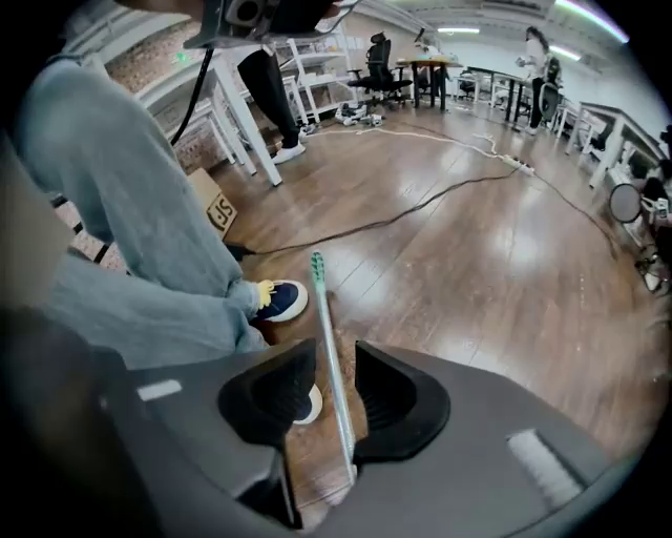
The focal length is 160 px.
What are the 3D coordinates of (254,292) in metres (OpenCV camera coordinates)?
(-0.203, 0.071, 0.363)

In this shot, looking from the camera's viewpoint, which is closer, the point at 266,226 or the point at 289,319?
the point at 289,319

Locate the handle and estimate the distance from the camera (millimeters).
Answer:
(330, 357), 317 millimeters

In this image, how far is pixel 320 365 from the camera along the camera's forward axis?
336 millimetres

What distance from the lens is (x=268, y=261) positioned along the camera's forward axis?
542 mm

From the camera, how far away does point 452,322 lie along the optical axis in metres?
0.308

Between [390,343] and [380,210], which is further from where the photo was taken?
[380,210]

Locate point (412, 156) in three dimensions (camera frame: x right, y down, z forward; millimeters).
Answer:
(422, -605, 729)

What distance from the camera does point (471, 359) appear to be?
9.90 inches

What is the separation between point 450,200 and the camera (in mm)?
499

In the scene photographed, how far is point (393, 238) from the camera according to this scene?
470mm

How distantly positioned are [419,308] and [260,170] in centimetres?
140.7

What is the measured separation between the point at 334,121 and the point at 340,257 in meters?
2.106

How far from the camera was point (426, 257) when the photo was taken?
0.409m

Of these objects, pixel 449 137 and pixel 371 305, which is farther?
pixel 449 137

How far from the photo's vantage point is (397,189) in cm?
59.2

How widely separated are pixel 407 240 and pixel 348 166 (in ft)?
1.934

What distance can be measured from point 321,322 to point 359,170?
738 mm
